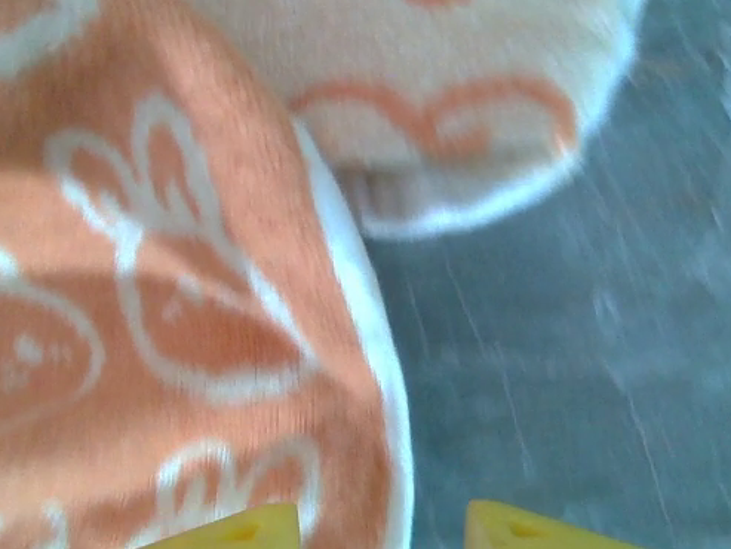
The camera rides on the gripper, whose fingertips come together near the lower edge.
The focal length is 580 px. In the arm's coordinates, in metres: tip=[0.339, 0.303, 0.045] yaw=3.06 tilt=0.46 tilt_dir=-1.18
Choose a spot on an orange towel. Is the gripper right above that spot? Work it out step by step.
Orange towel: at (123, 331)
Going straight down, the gripper lands at: (406, 480)
Gap right in the image ≈ -0.065 m
Gap up in the image ≈ 0.028 m
Image right, in the arm's axes = (cos(yaw), sin(yaw)) = (cos(3.06), sin(3.06)) = (-0.997, 0.082)
Image up, in the arm's axes = (-sin(yaw), cos(yaw)) = (-0.082, -0.997)
Move = gap right × image right + gap up × image up = -0.065 × (-0.997, 0.082) + 0.028 × (-0.082, -0.997) = (0.063, -0.033) m
Goal = tip + move = (0.339, 0.303) + (0.063, -0.033) = (0.402, 0.270) m
Length of the move = √(0.063² + (-0.033)²) = 0.071 m
Lined up (within 0.02 m)? 0.071 ≥ 0.02, so no
